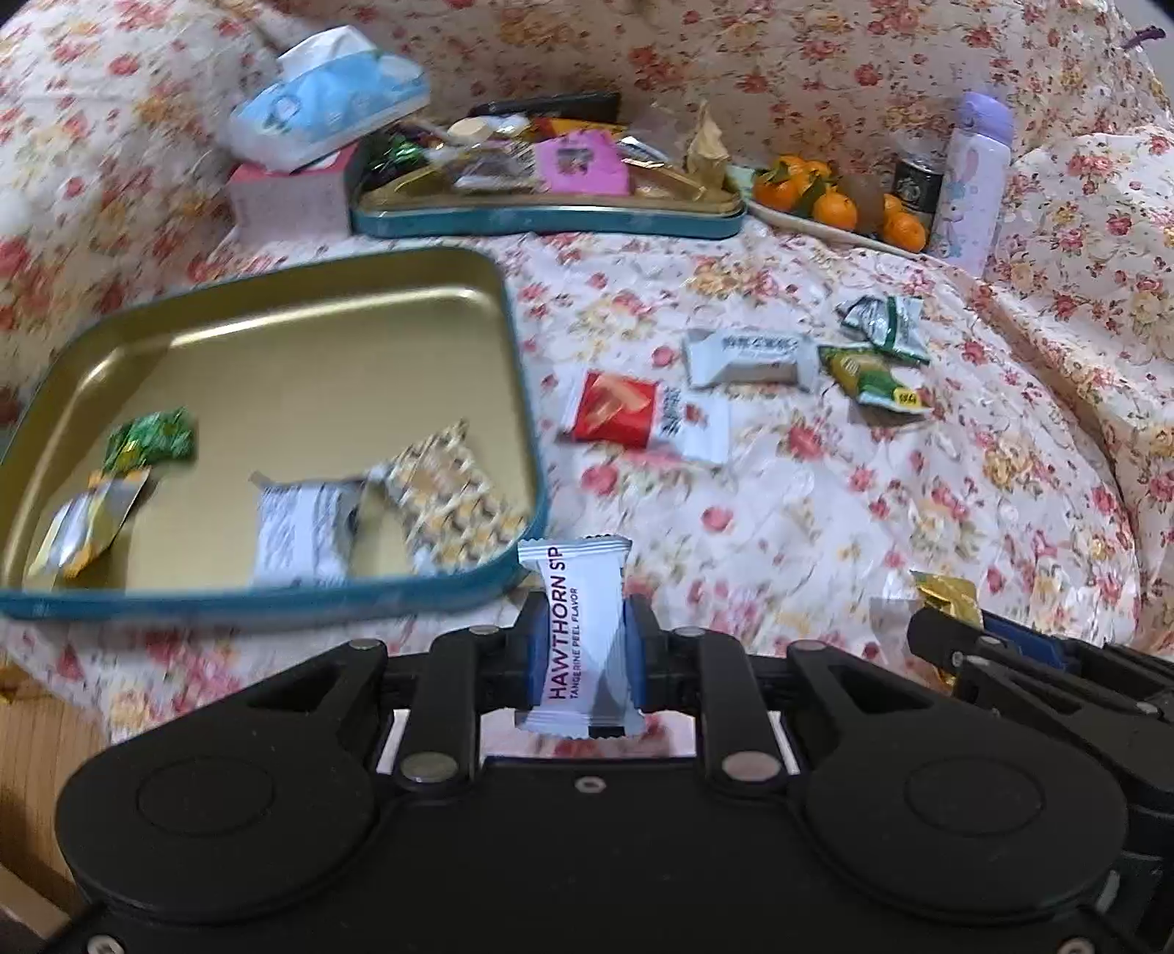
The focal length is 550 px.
Input: To get the gold tin @ (x=330, y=352) centred in the shot as soon as possible, should the camera turn left or right?
Output: Left.
Input: Scanning sideways across the image, starting from which edge, right or left, would the floral cloth @ (x=843, y=514) turn up sooner?
Output: Right.
Input: If the floral cloth @ (x=843, y=514) were slid straight up to the top edge of the photo, would it still be in the right half?
Output: Yes.
